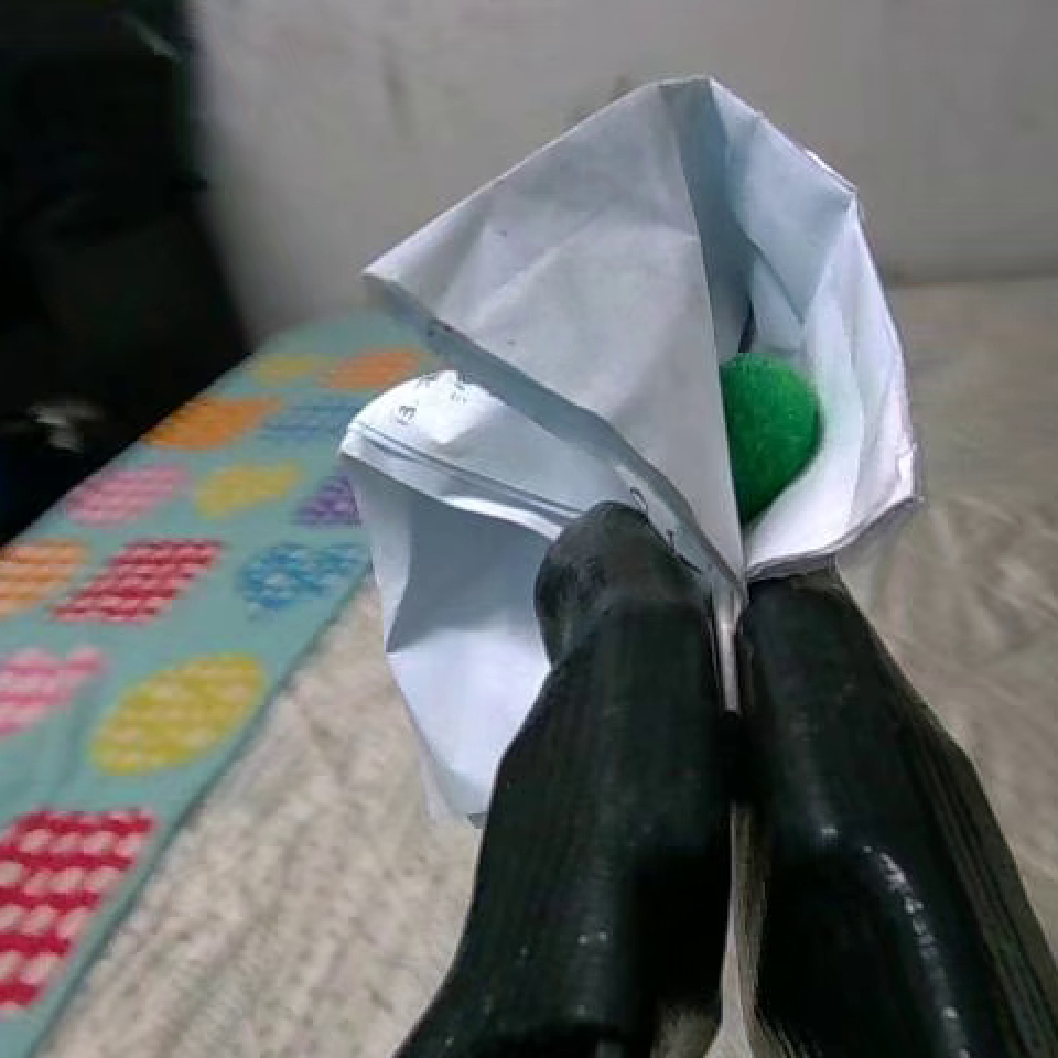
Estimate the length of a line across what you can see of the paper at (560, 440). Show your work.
Actual span: about 7.6 cm
Opposite edges: (378, 572), (861, 224)
Span in pixels = sqrt((861 - 378)^2 + (572 - 224)^2) = 595 px
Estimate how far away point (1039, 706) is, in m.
0.59
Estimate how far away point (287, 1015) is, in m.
0.48
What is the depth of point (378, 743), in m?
0.65
